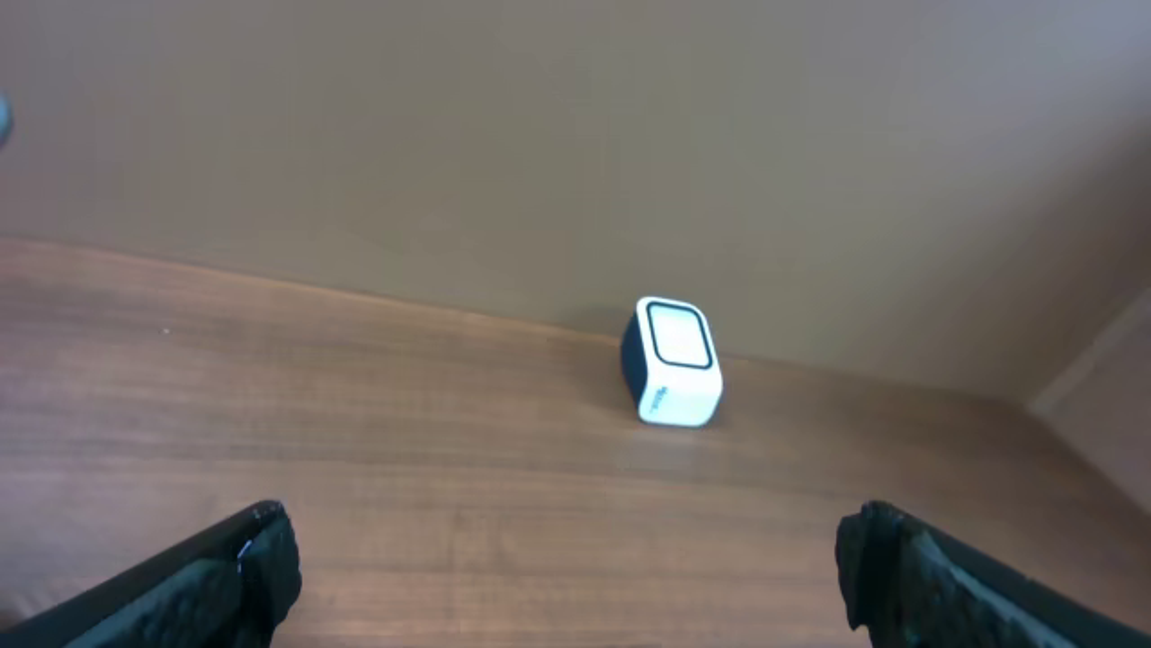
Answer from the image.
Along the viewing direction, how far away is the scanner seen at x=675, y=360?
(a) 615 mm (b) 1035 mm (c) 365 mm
a
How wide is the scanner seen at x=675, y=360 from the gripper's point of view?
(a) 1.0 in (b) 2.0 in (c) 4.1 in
c
